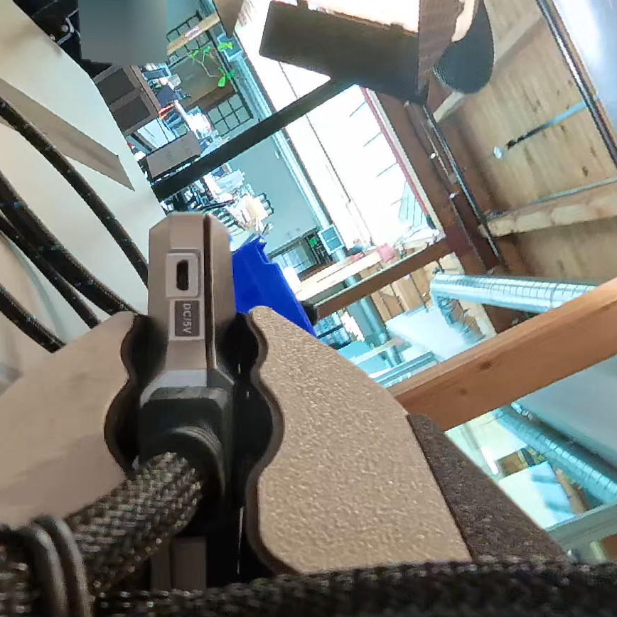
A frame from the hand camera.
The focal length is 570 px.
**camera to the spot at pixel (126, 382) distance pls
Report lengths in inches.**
3.8

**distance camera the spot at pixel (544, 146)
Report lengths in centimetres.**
518.8

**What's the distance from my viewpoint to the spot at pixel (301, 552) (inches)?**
2.8

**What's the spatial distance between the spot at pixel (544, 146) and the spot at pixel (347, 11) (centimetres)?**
487.5

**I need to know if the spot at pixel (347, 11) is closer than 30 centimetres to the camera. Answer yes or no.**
No.

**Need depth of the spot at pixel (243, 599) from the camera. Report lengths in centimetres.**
5.6

